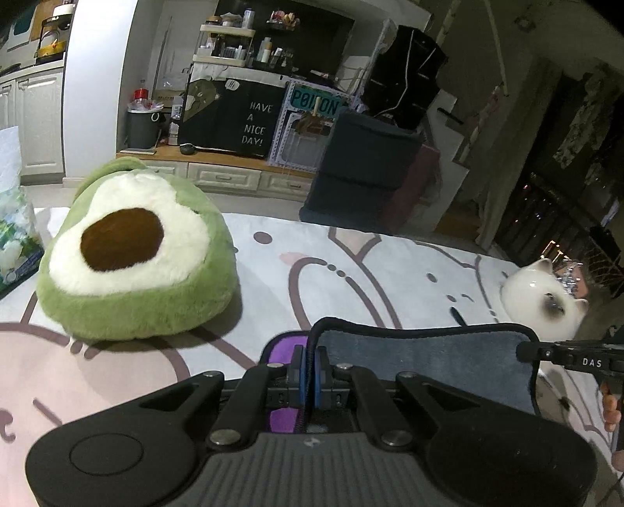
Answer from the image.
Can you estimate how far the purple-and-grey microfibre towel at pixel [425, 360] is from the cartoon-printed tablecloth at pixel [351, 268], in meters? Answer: 0.184 meters.
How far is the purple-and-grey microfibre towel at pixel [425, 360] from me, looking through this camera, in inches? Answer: 8.3 inches.
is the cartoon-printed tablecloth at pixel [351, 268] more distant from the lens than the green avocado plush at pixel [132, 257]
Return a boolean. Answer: True
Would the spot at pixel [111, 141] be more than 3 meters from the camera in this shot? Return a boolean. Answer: False
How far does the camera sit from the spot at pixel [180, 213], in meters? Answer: 0.204 meters.
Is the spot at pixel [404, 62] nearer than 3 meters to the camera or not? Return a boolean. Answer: True
